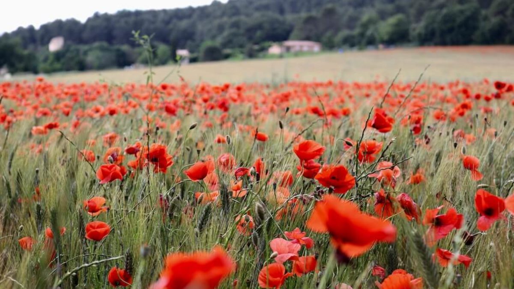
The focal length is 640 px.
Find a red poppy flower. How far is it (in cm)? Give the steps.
Position in the image: (349, 226)
Opposite edges: (313, 212), (391, 242)
Size in the image = sqrt((391 - 313)^2 + (242 - 212)^2) = 84 px
True size ≈ 7.0 cm
Depth = focal length * true size / size in the image = 640 * 7.0 / 84 = 53.3 cm
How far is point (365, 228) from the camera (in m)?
0.511
